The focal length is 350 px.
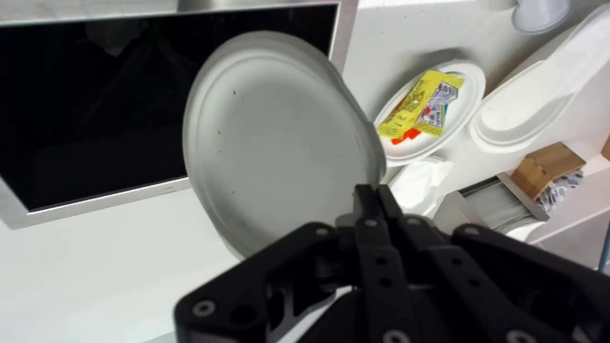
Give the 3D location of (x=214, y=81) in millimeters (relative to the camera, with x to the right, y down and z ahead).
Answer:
(-52, -52, 197)

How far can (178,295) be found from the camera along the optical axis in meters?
0.51

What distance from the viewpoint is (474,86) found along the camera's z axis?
15.27 inches

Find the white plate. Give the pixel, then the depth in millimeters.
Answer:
(280, 143), 202 millimeters

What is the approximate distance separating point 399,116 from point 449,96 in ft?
0.20

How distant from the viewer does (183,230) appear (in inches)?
15.42

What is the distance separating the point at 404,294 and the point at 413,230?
0.138 ft

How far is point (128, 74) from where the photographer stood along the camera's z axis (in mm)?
236

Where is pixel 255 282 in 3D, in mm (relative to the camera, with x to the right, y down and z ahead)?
(-14, 30, 94)

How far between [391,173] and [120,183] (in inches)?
13.05

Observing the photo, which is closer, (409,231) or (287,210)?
(409,231)

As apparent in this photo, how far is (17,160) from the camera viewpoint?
24.9 cm

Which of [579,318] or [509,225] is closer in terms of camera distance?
[579,318]

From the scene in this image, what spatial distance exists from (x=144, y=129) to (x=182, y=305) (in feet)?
0.74

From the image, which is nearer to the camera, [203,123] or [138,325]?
[203,123]

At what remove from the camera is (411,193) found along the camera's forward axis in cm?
53.8

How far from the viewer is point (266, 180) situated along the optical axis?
0.709 ft

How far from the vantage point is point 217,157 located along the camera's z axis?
0.22 metres
